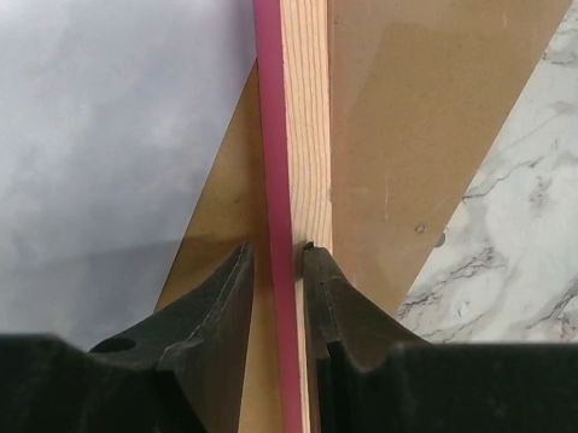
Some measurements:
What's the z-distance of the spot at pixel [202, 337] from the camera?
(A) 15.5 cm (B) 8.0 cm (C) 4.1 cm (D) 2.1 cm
(B)

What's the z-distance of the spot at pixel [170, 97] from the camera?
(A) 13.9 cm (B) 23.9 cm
(A)

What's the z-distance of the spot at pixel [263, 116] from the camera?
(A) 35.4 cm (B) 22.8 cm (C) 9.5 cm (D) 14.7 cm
(D)

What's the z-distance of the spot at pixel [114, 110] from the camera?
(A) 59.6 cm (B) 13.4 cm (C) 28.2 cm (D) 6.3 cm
(B)

